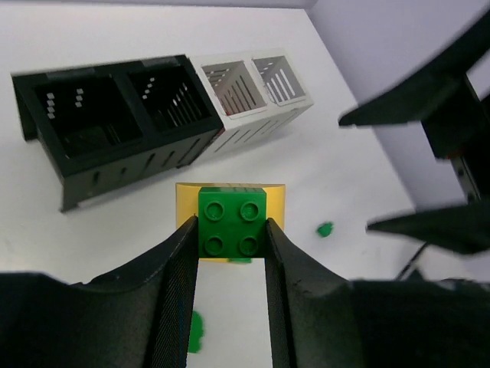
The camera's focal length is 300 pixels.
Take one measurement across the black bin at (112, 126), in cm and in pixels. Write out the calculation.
True size ≈ 18.8 cm
Edge pixels: (41, 142), (200, 82)
Size in pixels = √((200 - 41)² + (142 - 82)²) = 170 px
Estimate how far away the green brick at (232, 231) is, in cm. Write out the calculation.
True size ≈ 3.3 cm
Edge pixels: (232, 187), (232, 257)
Size in pixels = 257 - 187 = 70 px
Distance from the camera = focal length × true size / size in pixels = 300 × 3.3 / 70 = 14.1 cm
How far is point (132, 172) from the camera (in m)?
0.36
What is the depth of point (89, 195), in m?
0.36
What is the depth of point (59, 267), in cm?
34.7
